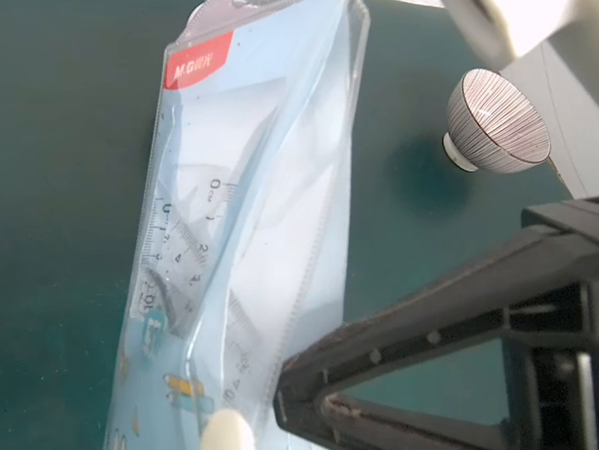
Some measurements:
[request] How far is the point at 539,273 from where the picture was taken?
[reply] 99 millimetres from the camera.
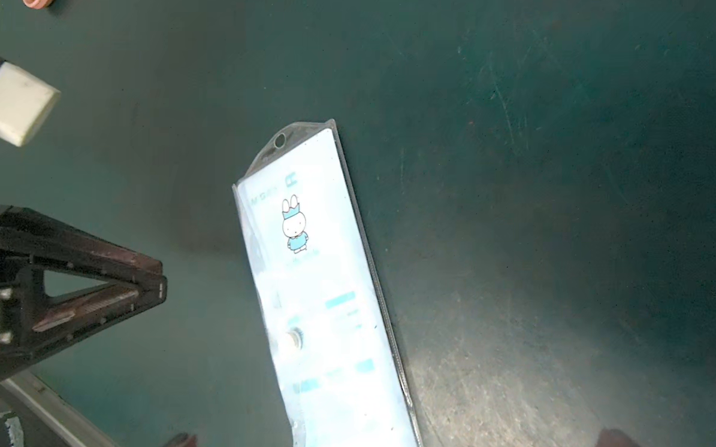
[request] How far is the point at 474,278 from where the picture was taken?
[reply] 195 millimetres from the camera.
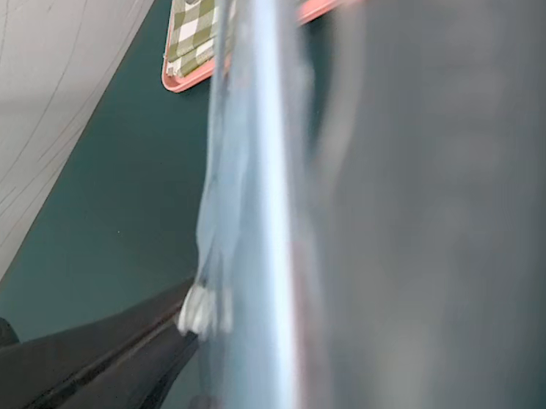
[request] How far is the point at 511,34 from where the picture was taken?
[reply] 324 millimetres from the camera.
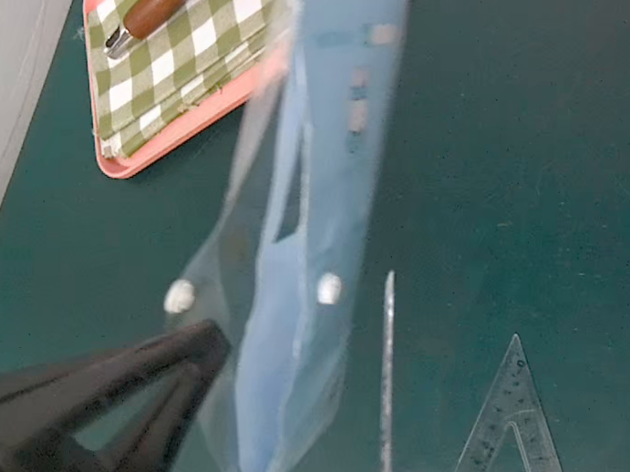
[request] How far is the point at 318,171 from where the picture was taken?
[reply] 208 millimetres from the camera.
